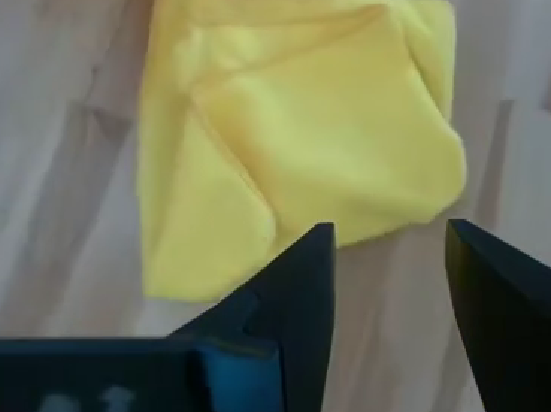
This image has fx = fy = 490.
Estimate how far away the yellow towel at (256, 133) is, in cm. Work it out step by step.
Real span ≈ 19.2 cm
Edges: (139, 131), (458, 139)
Apparent span = sqrt((458 - 139)^2 + (139 - 131)^2) = 319 px
Depth = focal length * real span / apparent span = 490 * 19.2 / 319 = 29.5 cm
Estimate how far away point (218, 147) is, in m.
0.258
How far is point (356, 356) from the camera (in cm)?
28.3
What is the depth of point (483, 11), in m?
0.340
